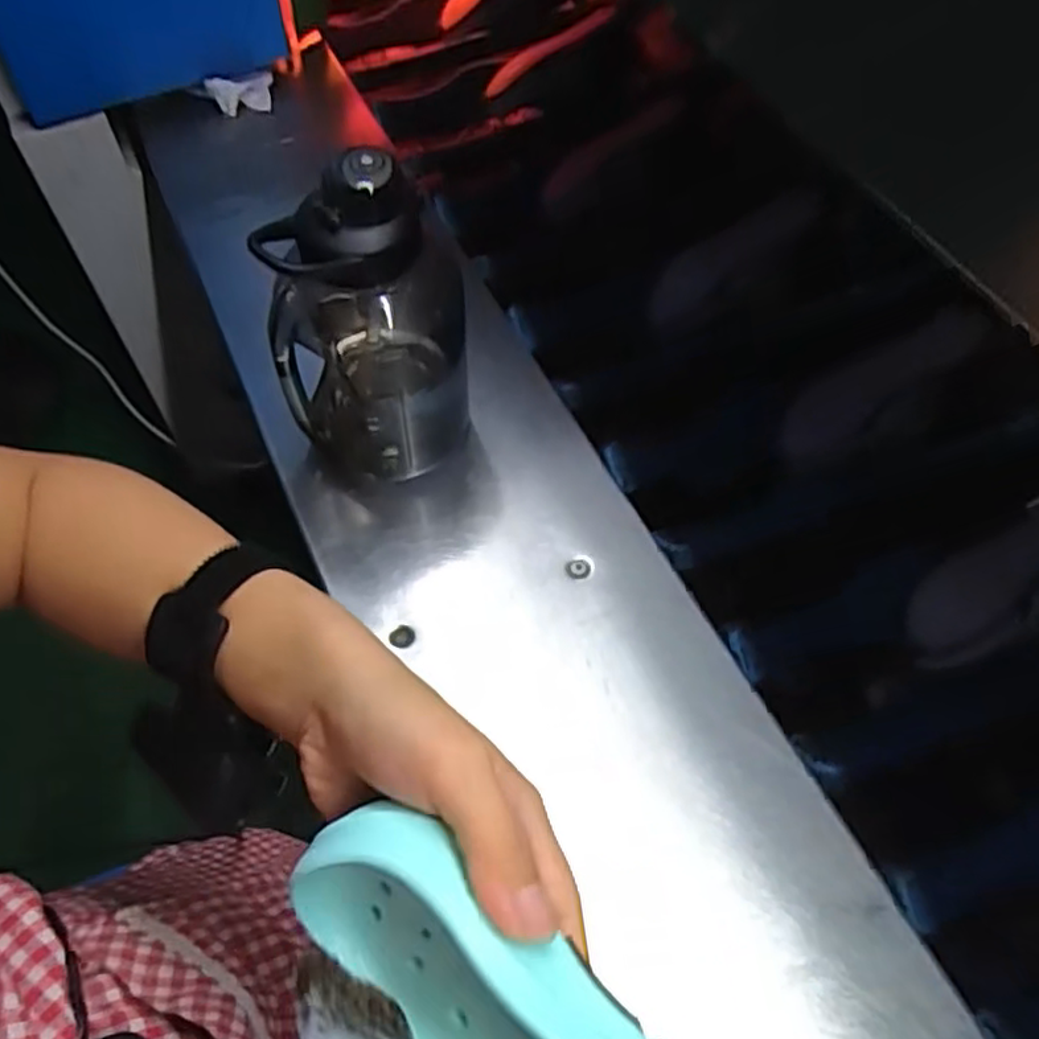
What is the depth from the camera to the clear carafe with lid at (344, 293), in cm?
56.8
